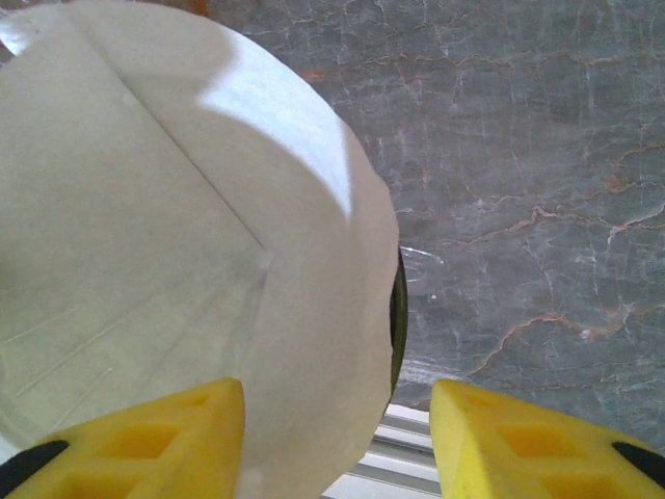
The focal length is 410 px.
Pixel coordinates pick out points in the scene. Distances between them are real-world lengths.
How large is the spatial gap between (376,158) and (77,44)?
191 millimetres

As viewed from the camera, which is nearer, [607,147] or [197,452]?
[197,452]

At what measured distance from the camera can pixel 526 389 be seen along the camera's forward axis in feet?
0.84

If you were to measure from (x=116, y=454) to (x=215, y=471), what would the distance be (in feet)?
0.06

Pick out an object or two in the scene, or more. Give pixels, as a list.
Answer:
- white paper filter (177, 239)

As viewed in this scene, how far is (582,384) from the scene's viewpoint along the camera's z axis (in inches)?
10.01

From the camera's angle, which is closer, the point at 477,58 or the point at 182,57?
the point at 182,57

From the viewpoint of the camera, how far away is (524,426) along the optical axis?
0.07 meters

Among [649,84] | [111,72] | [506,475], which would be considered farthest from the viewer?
[649,84]

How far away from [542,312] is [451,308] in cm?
5.6

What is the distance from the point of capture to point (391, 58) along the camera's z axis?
0.792ft

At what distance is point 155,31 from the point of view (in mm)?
70

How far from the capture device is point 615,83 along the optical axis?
0.767ft

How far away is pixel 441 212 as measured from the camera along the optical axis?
24.9 centimetres

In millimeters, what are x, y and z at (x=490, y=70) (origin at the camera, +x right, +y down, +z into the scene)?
(91, -104, 238)

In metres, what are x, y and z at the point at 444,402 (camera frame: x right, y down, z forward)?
(0.022, 0.032, 0.083)

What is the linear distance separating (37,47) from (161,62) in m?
0.02

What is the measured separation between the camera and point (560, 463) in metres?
0.06
